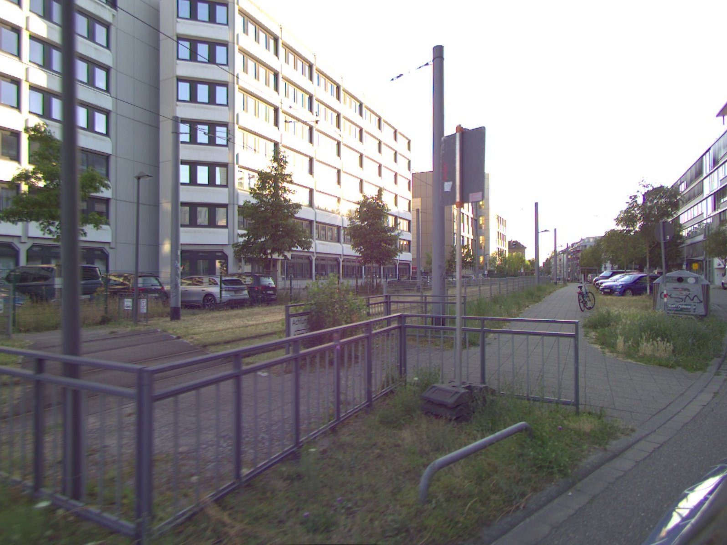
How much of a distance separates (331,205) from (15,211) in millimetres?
38680

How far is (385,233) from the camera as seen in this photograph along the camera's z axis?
118 feet

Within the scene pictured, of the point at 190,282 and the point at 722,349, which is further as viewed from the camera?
the point at 190,282

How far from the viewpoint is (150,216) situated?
117ft

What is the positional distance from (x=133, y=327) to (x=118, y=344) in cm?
295

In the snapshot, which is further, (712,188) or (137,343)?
(712,188)

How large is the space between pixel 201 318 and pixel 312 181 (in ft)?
106

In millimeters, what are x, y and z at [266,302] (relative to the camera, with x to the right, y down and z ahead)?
(-4815, 1392, 21924)

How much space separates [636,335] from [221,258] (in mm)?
30896

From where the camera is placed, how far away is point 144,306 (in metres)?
15.8

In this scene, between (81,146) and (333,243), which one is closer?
(81,146)

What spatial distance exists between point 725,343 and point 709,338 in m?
1.51

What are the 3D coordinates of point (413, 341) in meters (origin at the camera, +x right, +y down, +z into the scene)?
(1.01, 1.38, 9.47)

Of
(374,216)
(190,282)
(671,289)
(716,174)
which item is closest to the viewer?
(671,289)

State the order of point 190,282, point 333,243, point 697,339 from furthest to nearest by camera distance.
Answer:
1. point 333,243
2. point 190,282
3. point 697,339

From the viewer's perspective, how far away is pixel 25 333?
444 inches

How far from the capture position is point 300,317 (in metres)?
6.94

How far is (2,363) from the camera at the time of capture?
7123 mm

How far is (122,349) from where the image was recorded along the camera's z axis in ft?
28.3

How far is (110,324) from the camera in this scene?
504 inches

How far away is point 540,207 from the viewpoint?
33.2 meters

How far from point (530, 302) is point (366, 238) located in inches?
728

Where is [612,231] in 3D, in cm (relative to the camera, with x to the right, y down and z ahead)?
(2164, -342, 4070)
